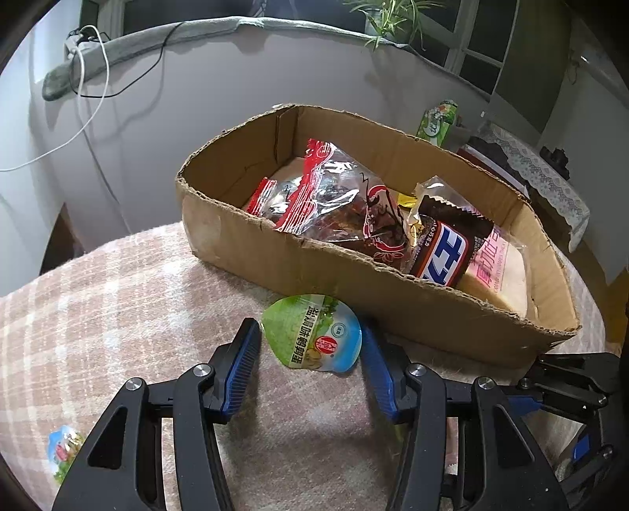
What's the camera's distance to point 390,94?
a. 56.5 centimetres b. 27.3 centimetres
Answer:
a
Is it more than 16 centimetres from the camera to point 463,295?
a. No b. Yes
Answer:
a
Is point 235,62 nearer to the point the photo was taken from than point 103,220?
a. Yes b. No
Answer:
a
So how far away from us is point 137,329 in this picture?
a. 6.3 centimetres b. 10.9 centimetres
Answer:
b
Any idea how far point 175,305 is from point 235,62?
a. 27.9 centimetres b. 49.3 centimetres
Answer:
b
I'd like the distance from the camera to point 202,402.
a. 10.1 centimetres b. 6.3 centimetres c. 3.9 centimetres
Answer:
b
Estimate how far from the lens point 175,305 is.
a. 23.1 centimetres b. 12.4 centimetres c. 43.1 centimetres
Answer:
b
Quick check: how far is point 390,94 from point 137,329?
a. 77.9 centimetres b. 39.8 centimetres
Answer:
a
